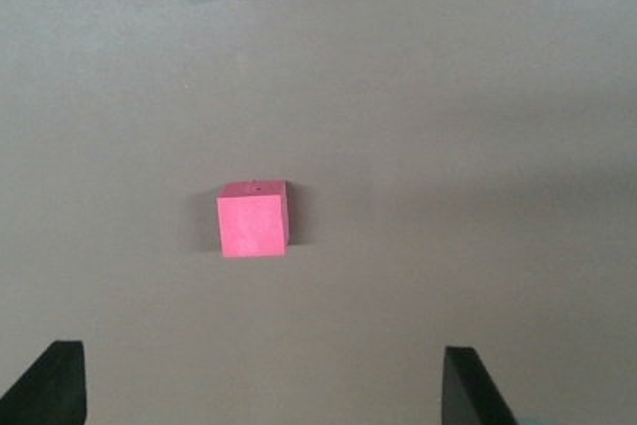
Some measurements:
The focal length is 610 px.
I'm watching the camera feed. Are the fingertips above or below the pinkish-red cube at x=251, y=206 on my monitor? below
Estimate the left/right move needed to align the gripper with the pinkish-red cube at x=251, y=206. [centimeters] left: 4 cm
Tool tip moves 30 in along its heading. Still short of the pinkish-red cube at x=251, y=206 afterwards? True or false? false
